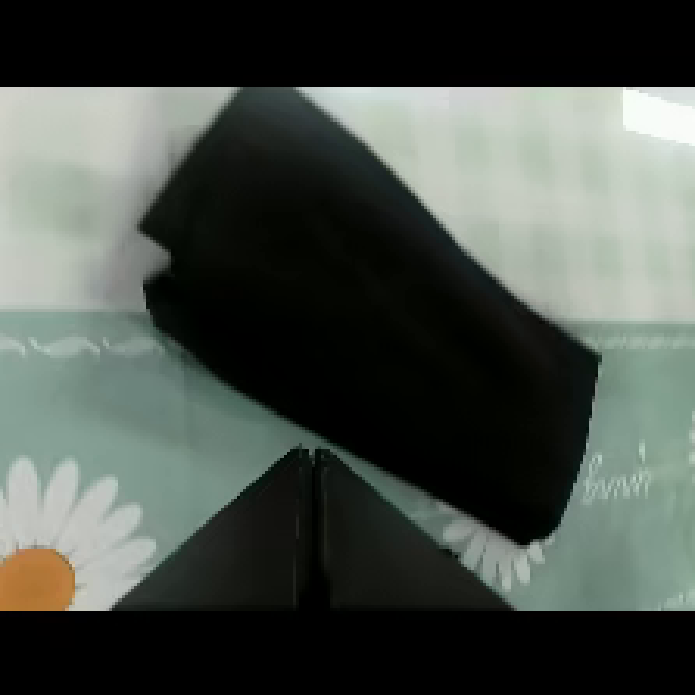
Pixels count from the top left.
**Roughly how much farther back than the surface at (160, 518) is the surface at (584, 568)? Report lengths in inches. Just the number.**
7.4

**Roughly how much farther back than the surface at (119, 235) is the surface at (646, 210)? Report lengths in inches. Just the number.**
12.3

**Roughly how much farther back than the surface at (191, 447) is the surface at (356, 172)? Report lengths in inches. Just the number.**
3.8

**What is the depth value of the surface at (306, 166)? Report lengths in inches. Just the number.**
18.2

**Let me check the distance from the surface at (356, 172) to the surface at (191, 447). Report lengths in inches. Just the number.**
8.3

